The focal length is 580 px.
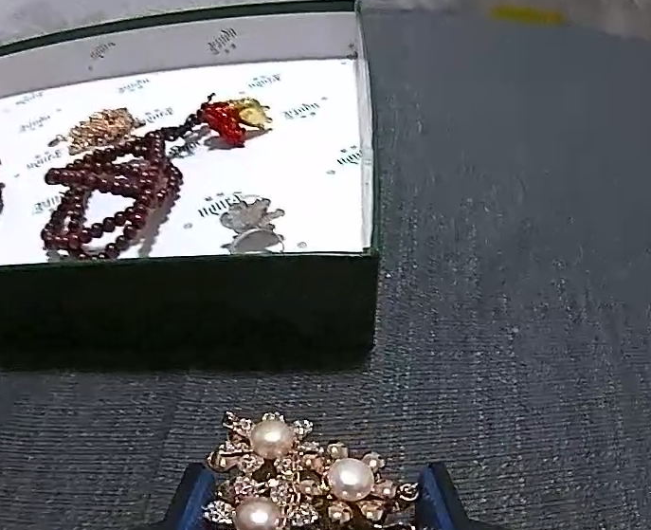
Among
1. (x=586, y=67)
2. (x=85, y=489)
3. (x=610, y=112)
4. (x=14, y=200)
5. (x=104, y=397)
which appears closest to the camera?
(x=85, y=489)

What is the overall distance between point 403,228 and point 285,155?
0.063 metres

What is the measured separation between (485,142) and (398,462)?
0.543 feet

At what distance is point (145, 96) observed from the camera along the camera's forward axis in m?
0.294

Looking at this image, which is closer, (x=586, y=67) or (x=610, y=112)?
(x=610, y=112)

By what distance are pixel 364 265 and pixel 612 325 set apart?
88 millimetres

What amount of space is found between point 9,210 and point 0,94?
0.146m

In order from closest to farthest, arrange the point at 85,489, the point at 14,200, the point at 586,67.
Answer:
the point at 85,489 → the point at 14,200 → the point at 586,67

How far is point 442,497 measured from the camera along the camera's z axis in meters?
0.101

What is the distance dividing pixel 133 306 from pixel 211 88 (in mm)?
172

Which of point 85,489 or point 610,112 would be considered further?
point 610,112

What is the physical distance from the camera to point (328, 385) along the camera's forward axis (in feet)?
0.513

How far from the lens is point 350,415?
5.87 inches

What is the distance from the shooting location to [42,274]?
145 millimetres

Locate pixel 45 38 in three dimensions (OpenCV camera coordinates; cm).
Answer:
(-16.6, -14.1, 30.4)

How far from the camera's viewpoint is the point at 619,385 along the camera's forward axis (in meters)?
0.152

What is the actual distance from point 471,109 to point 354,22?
79 mm

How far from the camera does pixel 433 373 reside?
0.521 ft

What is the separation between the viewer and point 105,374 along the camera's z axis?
0.162 metres

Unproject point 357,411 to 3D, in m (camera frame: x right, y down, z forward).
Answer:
(0.009, 0.038, 0.150)

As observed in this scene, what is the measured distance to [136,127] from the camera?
0.883 feet

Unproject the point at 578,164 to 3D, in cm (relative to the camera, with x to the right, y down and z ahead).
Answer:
(11.2, -4.7, 24.2)
